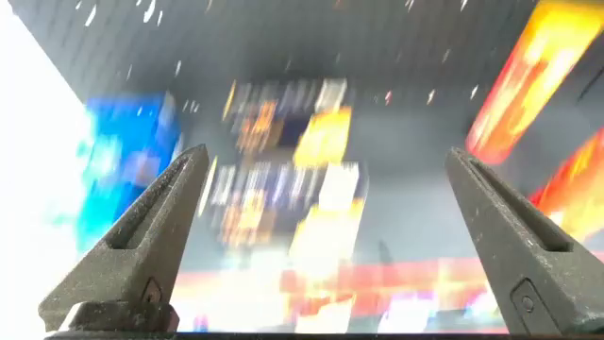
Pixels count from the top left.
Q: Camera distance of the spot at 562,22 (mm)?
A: approximately 289 mm
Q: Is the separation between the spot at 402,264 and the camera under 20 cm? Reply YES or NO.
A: NO
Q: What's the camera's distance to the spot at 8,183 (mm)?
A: approximately 373 mm
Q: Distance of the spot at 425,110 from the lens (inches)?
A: approximately 20.8 in
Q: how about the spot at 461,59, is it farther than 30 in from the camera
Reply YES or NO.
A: NO
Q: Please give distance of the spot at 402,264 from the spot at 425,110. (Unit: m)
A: approximately 0.290 m
